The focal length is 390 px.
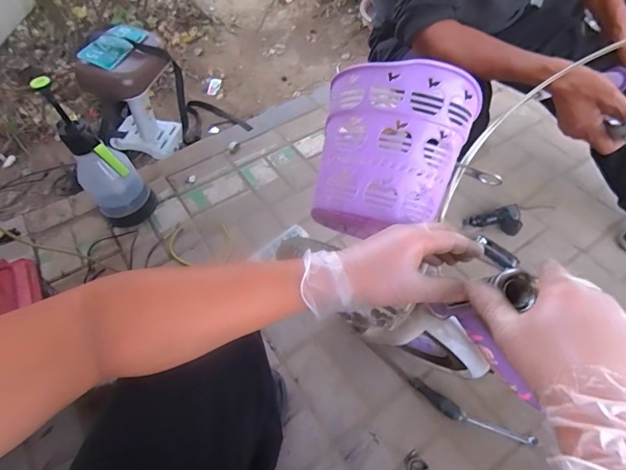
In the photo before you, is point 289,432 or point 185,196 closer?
point 289,432

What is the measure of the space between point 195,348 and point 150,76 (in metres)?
0.937

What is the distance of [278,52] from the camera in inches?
63.22

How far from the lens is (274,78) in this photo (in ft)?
4.936

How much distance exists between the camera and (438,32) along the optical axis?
0.618 meters

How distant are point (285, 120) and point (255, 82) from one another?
0.951 ft

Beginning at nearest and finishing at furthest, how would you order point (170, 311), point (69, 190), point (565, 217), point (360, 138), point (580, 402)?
point (580, 402) < point (170, 311) < point (360, 138) < point (565, 217) < point (69, 190)

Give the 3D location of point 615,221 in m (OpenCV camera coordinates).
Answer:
(0.822, -0.038, 1.047)

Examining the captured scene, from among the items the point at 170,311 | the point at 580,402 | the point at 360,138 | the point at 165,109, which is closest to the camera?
the point at 580,402

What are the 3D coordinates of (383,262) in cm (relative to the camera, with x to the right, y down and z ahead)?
(6.3, 2.5, 34.3)

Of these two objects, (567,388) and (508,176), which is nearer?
(567,388)

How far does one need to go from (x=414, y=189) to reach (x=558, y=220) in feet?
2.805

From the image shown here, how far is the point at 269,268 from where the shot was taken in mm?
344

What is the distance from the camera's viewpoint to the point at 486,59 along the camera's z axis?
585 mm

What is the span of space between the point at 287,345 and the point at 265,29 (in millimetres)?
1445

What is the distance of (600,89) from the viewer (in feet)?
1.633

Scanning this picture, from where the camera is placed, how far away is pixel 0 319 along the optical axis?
0.295 meters

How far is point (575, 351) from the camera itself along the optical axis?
23.6cm

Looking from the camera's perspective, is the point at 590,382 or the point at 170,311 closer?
the point at 590,382

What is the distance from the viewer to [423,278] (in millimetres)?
334

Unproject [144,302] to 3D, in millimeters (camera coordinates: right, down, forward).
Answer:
(-142, 57, 326)

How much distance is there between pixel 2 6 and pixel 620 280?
174.9cm

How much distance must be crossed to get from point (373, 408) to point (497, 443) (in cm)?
23.9
